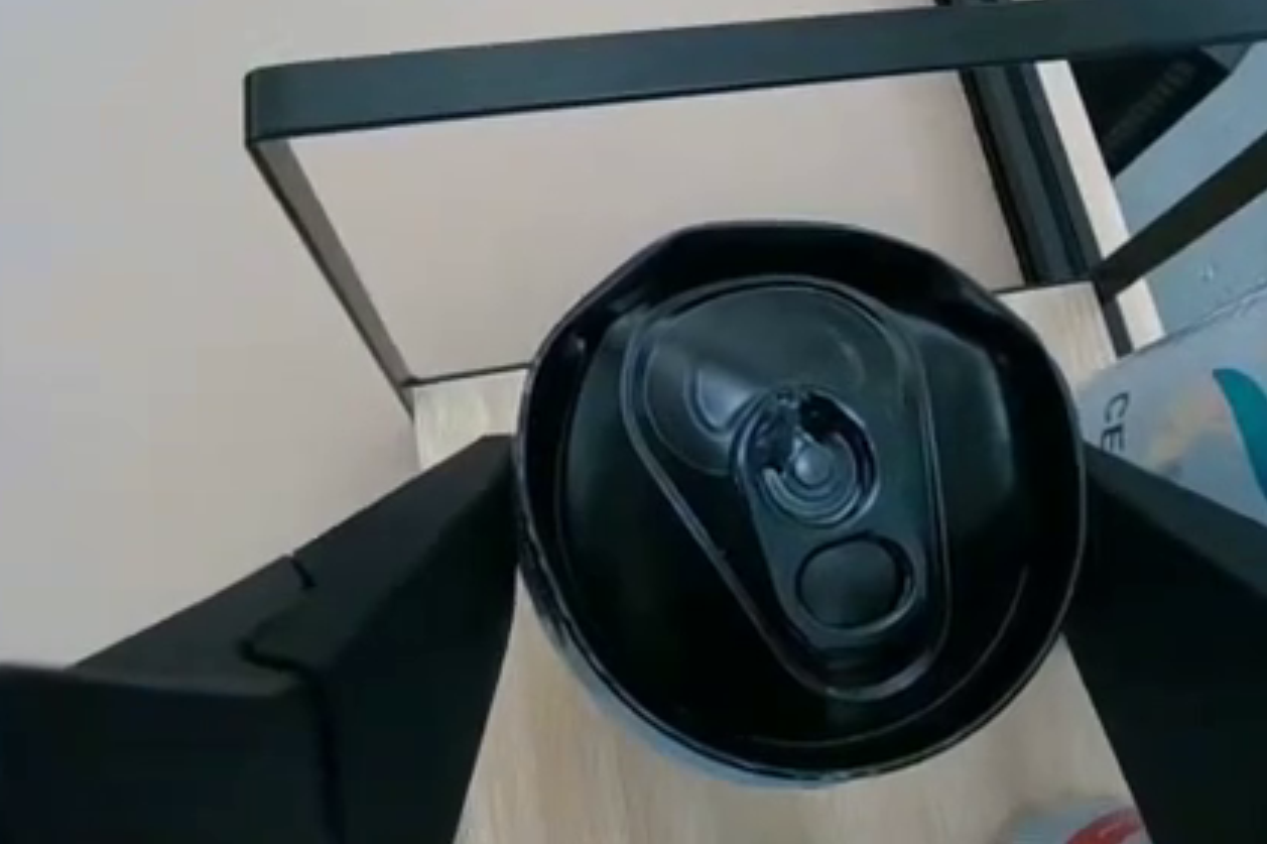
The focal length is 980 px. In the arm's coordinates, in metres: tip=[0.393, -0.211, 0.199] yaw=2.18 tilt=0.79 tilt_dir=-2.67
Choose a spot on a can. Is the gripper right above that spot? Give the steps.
Can: at (796, 446)
Going straight down, the gripper lands at: (780, 478)
Offset right in the picture ≈ -0.002 m
Offset up in the picture ≈ -0.001 m
Picture right, in the arm's axes = (cos(yaw), sin(yaw)) = (cos(2.18), sin(2.18)) = (-0.572, 0.820)
Picture up, in the arm's axes = (-sin(yaw), cos(yaw)) = (-0.820, -0.572)
Move = offset right * picture right + offset up * picture up = -0.002 * (-0.572, 0.820) + (-0.001) * (-0.820, -0.572) = (0.002, -0.001) m
Target = tip + move = (0.393, -0.211) + (0.002, -0.001) = (0.395, -0.212) m
Length of the move = sqrt(0.002^2 + (-0.001)^2) = 0.002 m
Lined up (within 0.02 m)? 0.002 < 0.02, so yes
